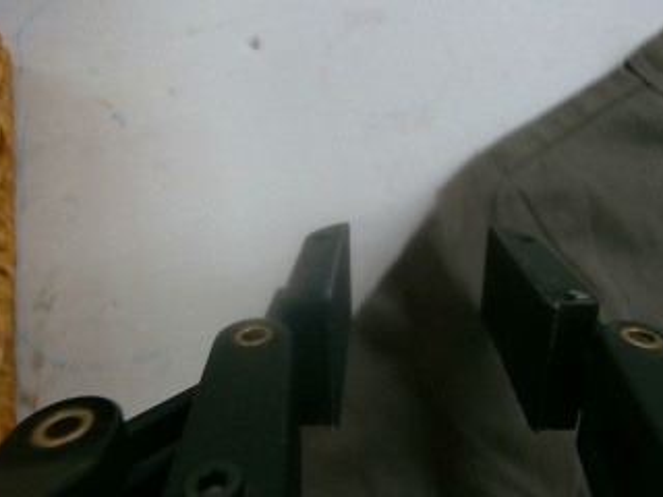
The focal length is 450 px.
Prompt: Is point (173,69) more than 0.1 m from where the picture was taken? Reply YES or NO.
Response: YES.

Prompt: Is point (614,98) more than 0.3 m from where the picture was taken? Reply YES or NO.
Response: NO.

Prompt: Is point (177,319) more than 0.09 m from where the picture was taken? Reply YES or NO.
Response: YES.

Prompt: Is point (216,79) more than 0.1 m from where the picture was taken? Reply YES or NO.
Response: YES.

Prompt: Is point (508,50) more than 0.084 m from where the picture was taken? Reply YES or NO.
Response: YES.

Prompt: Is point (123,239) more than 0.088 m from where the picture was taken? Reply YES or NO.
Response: YES.

